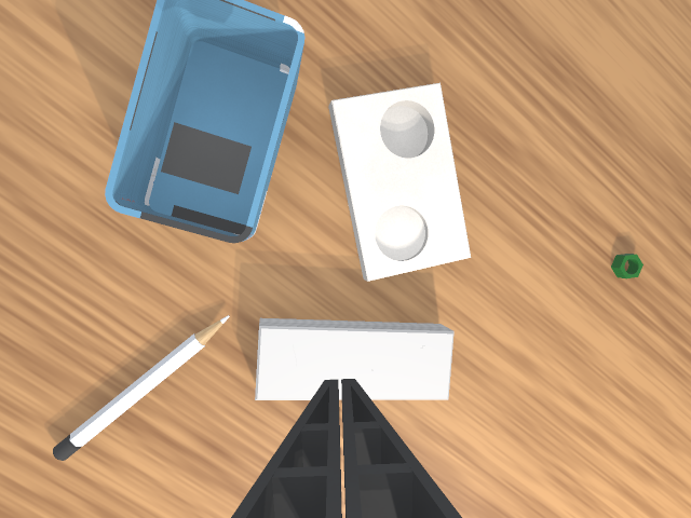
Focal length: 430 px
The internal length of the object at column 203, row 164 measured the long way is 8.0 centimeters.
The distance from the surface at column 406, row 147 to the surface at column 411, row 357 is 10.3 centimeters.
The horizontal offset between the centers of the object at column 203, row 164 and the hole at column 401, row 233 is 9.5 centimeters.
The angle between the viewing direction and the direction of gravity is 11 deg.
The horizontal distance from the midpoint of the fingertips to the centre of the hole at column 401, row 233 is 6.3 centimeters.
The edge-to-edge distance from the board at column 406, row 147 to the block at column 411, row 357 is 2.1 centimeters.
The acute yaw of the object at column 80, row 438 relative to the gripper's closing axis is 37 deg.
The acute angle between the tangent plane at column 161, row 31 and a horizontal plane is 89 deg.
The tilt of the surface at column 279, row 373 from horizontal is 0 deg.
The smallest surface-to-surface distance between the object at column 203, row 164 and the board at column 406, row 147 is 1.7 centimeters.
